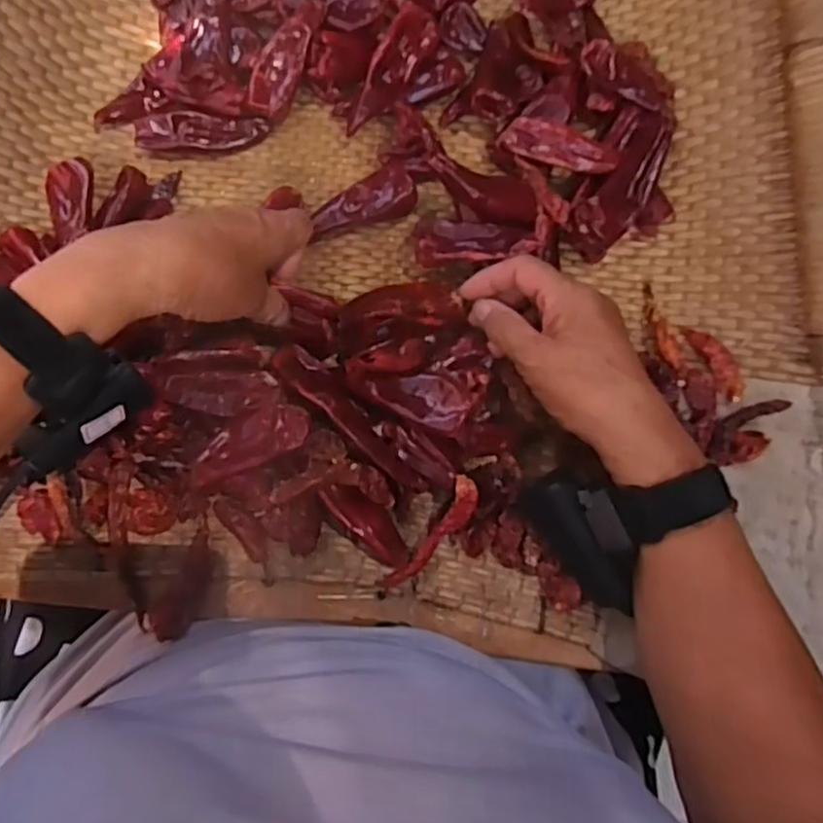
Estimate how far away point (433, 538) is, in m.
0.389
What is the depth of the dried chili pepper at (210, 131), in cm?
50.6
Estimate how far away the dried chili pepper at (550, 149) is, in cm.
47.3
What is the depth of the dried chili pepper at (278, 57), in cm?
50.7
